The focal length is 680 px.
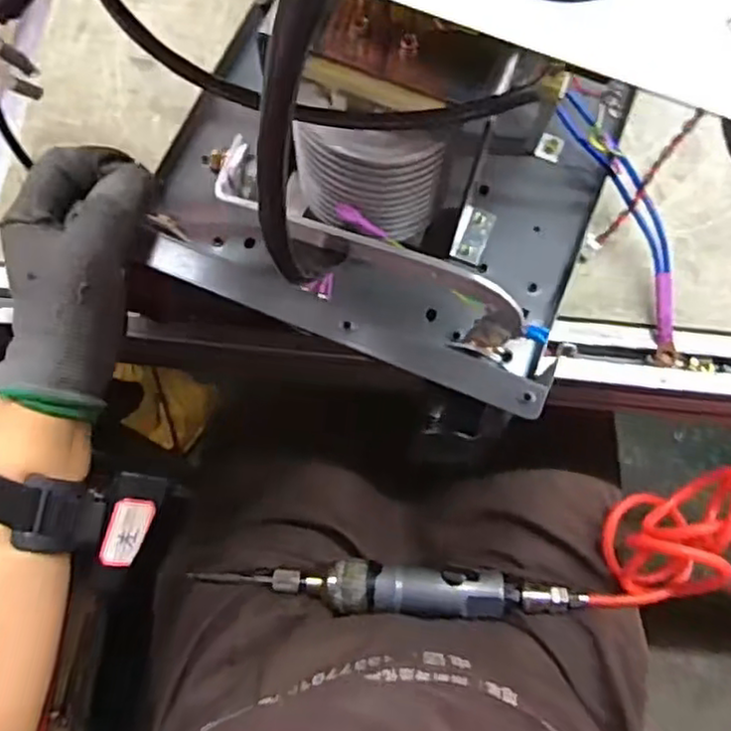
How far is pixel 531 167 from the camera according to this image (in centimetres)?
46.8

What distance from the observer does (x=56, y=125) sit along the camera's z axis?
0.473m

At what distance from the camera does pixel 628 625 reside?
51.7 centimetres

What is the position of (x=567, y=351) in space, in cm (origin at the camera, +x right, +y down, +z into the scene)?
(13.3, -0.9, 44.7)

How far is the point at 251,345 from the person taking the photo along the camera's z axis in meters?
0.442

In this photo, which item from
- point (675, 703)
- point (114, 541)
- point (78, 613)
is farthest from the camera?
point (675, 703)

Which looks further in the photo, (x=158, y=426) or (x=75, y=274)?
(x=158, y=426)

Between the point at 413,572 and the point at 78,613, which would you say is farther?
the point at 78,613

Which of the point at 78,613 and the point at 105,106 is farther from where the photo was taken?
the point at 78,613

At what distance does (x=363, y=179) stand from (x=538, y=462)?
0.361 m

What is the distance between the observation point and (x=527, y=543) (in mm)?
538

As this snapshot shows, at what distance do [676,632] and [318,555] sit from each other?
84.9 centimetres

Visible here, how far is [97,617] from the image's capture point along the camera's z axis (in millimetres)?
765

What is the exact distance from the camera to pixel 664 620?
3.755 ft

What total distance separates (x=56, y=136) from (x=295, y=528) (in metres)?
0.353

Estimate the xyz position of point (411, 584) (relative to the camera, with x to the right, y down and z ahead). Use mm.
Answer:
(35, 167, 517)

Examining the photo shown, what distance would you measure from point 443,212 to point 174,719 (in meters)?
0.398

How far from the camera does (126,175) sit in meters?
0.343

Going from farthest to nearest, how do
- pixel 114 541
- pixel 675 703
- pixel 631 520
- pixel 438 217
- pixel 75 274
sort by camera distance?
pixel 675 703
pixel 631 520
pixel 438 217
pixel 114 541
pixel 75 274

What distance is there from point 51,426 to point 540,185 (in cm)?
34.1

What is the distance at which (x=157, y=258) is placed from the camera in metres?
0.362

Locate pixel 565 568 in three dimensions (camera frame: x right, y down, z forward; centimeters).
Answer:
(15.5, 15.8, 52.7)

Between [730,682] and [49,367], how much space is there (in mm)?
1091
